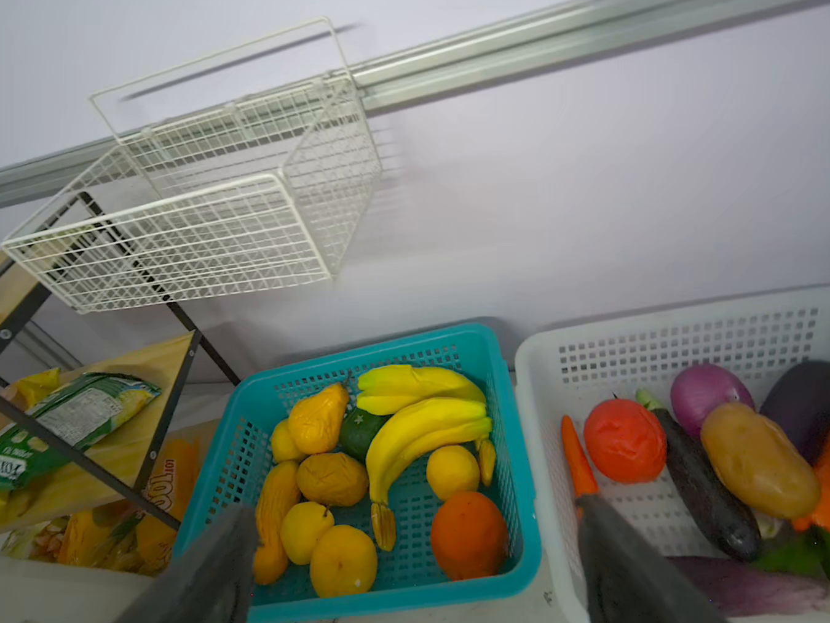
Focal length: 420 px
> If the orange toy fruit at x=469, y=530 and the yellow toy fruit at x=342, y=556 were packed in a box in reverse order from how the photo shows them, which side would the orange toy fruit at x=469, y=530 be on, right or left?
Left.
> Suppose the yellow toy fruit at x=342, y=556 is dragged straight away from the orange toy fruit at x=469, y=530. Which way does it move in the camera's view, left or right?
Left.
